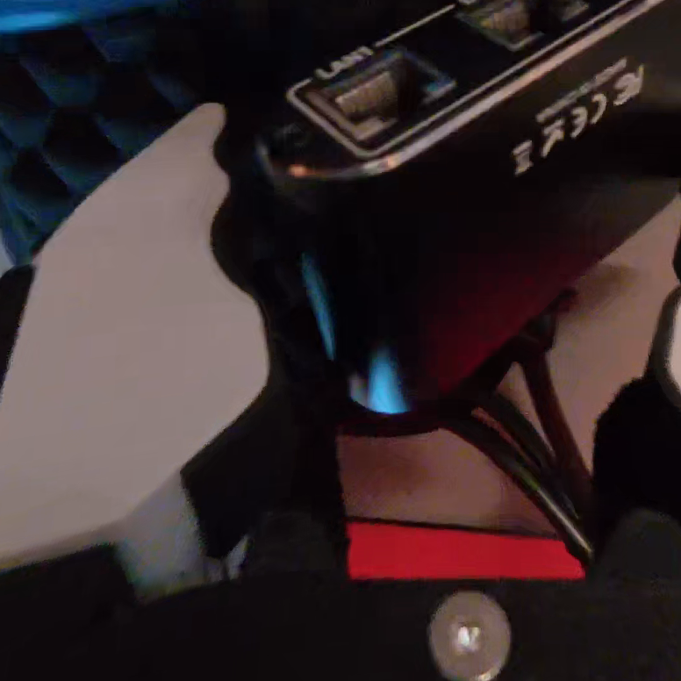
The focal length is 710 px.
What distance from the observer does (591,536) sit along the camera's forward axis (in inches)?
7.40

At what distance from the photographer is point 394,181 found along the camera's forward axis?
0.083 meters

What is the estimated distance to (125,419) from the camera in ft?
0.256

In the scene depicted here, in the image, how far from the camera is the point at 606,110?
94 mm

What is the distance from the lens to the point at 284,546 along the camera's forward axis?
0.219ft

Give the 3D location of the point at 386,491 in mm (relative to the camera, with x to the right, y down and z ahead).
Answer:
(18, 44, 247)

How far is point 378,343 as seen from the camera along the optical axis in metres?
0.104

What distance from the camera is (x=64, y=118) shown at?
0.481ft

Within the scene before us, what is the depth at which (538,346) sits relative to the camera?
171 millimetres

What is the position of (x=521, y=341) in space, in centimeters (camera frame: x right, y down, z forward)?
(4.4, 0.0, 17.1)

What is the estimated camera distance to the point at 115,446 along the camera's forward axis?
7.6 centimetres

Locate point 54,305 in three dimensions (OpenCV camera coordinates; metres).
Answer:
(-0.032, -0.006, 0.090)
